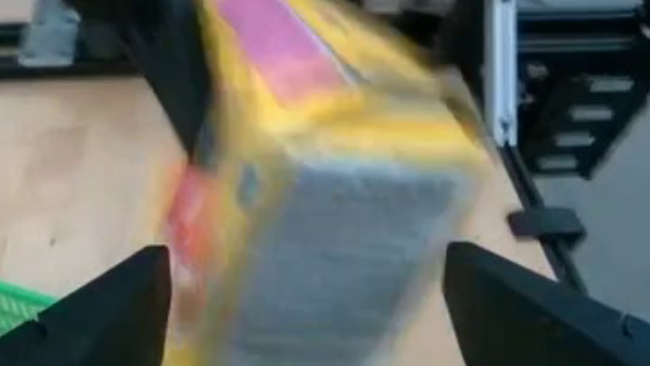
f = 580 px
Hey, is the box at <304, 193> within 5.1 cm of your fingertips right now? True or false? True.
